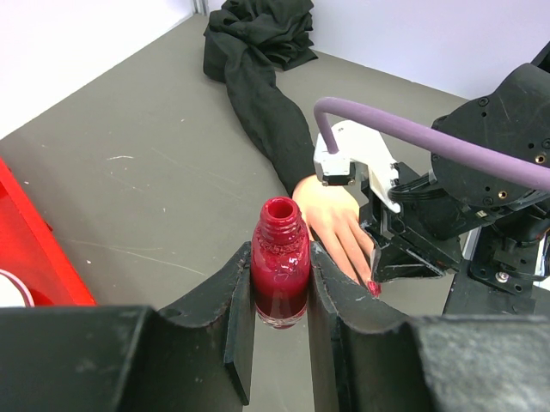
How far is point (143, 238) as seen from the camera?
1.444ft

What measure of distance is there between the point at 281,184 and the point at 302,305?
383mm

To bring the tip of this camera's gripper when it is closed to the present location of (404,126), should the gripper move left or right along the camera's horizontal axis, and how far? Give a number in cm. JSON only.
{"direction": "right", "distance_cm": 4.4}

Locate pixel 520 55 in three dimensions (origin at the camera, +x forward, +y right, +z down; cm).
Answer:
(54.1, 39.3, -24.7)

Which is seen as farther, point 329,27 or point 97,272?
point 329,27

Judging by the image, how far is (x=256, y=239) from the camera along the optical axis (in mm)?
105

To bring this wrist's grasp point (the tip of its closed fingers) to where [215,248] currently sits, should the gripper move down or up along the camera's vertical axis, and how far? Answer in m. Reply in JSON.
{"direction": "down", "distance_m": 0.035}

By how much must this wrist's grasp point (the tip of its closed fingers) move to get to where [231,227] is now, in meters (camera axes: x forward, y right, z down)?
(0.302, -0.065, 0.008)

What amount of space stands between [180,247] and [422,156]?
390 millimetres

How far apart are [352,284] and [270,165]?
1.405ft

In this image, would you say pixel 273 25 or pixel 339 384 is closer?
pixel 339 384

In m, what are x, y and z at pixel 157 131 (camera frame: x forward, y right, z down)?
(0.560, -0.204, -0.125)

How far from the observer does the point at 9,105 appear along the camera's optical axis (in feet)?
1.817

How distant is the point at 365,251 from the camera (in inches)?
16.13

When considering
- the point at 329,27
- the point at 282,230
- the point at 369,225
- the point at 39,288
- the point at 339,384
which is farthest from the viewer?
the point at 329,27

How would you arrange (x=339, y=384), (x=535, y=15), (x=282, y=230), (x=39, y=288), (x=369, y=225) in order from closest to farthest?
(x=339, y=384) < (x=282, y=230) < (x=369, y=225) < (x=39, y=288) < (x=535, y=15)

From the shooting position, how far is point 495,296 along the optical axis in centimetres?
39.2

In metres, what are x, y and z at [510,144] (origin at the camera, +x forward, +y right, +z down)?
(0.155, 0.108, -0.029)

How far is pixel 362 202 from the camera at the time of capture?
0.478m

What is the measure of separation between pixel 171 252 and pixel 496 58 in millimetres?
608

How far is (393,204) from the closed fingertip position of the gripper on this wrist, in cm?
13.6

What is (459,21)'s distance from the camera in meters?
0.557

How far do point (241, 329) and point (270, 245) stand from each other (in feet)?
0.083

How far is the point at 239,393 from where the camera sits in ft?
0.292

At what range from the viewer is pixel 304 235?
10.6cm

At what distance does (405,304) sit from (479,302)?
0.087m

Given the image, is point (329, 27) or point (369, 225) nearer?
point (369, 225)
